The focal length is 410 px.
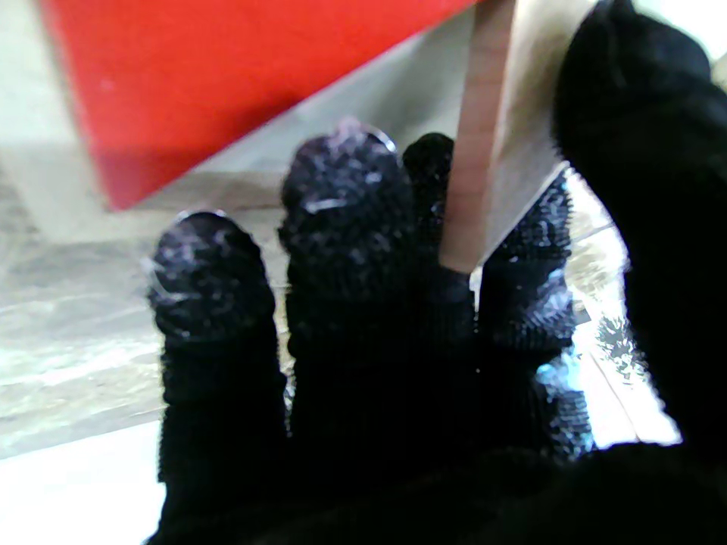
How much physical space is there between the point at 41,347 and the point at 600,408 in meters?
0.476

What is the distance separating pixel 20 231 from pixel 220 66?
0.071 m

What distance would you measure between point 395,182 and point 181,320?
0.156ft

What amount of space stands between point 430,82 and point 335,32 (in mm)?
27

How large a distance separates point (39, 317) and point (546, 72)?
0.520 ft

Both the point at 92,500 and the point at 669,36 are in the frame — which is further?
the point at 92,500

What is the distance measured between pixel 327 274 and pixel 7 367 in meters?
0.163

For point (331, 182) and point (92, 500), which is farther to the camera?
point (92, 500)

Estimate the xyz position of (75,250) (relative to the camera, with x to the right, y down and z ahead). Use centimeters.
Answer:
(-7.4, -0.6, 11.4)

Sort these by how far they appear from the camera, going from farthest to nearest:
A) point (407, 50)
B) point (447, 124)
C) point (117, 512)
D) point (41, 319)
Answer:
point (117, 512)
point (41, 319)
point (447, 124)
point (407, 50)

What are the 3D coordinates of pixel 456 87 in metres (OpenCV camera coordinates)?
(0.020, -0.040, 0.086)

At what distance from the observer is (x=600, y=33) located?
0.186ft

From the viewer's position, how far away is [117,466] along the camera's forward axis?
300mm

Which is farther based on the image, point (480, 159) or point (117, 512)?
point (117, 512)

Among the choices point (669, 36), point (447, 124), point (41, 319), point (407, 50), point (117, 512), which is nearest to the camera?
point (669, 36)

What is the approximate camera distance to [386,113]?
0.294ft

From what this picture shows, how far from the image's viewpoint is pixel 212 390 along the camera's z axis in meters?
0.090

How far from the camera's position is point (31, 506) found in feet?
0.929

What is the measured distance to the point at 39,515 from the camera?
0.281 metres

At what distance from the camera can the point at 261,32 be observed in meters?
0.062

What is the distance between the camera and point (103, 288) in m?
0.134

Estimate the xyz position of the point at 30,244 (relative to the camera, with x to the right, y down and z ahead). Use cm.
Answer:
(-8.0, -0.7, 10.8)

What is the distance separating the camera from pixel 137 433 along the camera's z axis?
308mm
